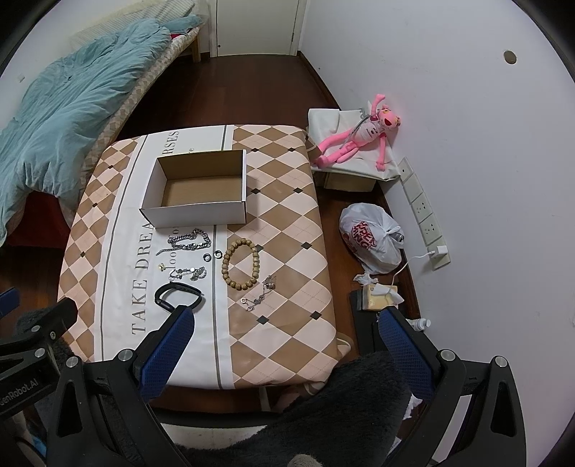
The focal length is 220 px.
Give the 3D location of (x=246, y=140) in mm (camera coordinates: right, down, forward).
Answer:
(-93, -246, 481)

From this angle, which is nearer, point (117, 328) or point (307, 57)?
point (117, 328)

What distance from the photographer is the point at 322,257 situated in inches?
15.05

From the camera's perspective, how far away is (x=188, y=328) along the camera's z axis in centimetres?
10.0

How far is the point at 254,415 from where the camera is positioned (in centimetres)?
30.6

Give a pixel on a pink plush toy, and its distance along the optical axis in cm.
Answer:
(354, 144), 86.3 cm

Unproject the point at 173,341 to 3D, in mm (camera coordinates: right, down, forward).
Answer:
(-50, 43, 83)

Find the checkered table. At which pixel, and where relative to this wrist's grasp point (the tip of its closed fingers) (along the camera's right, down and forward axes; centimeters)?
(288, 216), offset (0.3, -8.9, 28.0)

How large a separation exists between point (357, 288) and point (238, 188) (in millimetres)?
618

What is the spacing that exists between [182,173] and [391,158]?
0.80 m

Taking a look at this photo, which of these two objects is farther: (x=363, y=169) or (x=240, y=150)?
(x=363, y=169)

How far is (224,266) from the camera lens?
351mm

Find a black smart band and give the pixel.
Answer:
(179, 293)

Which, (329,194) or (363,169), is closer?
(363,169)

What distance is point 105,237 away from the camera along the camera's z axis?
1.124ft

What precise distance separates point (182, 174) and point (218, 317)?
0.29m

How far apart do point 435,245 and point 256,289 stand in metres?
0.65

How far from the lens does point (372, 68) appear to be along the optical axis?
759 millimetres

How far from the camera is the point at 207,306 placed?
32.6 cm

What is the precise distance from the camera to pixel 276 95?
1347mm

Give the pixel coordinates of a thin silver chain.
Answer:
(258, 300)

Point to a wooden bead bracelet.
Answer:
(242, 264)

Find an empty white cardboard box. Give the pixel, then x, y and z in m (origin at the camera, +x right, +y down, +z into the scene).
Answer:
[196, 216], at (-0.150, -0.048, 0.349)
